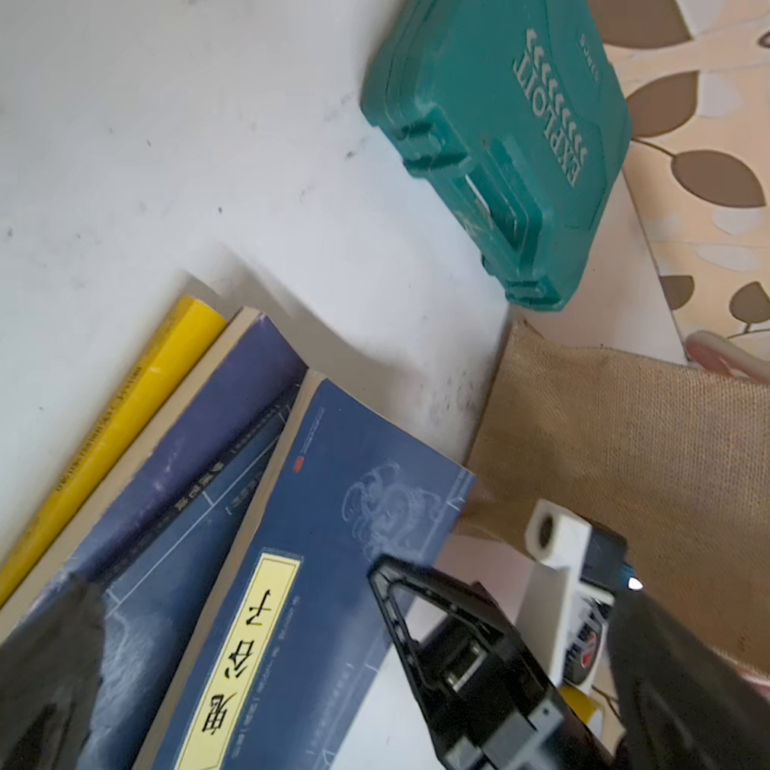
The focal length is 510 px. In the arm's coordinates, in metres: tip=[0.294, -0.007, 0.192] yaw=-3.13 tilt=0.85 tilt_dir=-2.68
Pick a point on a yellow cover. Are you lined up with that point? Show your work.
Yellow cover: pixel (193, 325)
Going straight down, the gripper lands at: (62, 411)
Gap right in the picture: about 0.053 m
Gap up in the picture: about 0.030 m
Picture right, in the arm's axes = (cos(yaw), sin(yaw)) = (cos(-3.13), sin(-3.13)) = (-1.000, -0.012)
Picture up, in the arm's axes = (-sin(yaw), cos(yaw)) = (0.012, -1.000)
Move = gap right * picture right + gap up * picture up = 0.053 * (-1.000, -0.012) + 0.030 * (0.012, -1.000) = (-0.053, -0.031) m
Target = tip + move = (0.294, -0.007) + (-0.053, -0.031) = (0.241, -0.038) m
Distance to move = sqrt((-0.053)^2 + (-0.031)^2) = 0.061 m
Lined up (within 0.02 m)? 0.061 >= 0.02, so no
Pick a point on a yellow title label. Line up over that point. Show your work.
Yellow title label: pixel (224, 697)
Going straight down, the gripper lands at: (62, 411)
Gap right in the picture: about 0.044 m
Gap up in the picture: about -0.128 m
Picture right, in the arm's axes = (cos(yaw), sin(yaw)) = (cos(-3.13), sin(-3.13)) = (-1.000, -0.012)
Picture up, in the arm's axes = (-sin(yaw), cos(yaw)) = (0.012, -1.000)
Move = gap right * picture right + gap up * picture up = 0.044 * (-1.000, -0.012) + (-0.128) * (0.012, -1.000) = (-0.046, 0.127) m
Target = tip + move = (0.294, -0.007) + (-0.046, 0.127) = (0.248, 0.120) m
Distance to move = sqrt((-0.046)^2 + 0.127^2) = 0.135 m
Lined up before the move (within 0.02 m)? 0.135 >= 0.02, so no
